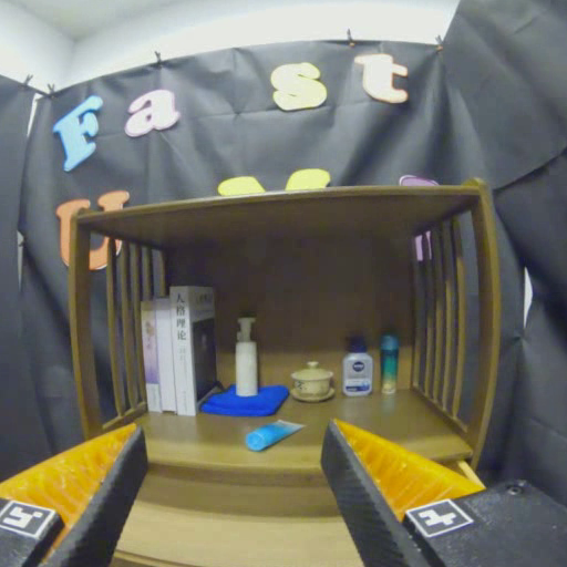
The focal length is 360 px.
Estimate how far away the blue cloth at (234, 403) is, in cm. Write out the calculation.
Physical span ~ 15.9 cm
Endpoints: (201, 406), (285, 399)
Span in pixels = sqrt((285 - 201)**2 + (406 - 399)**2) = 84 px
Distance from the camera = focal length * physical span / span in pixels = 360 * 15.9 / 84 = 68.1 cm
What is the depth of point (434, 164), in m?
1.021
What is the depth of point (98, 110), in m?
1.267
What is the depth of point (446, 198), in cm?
38.7
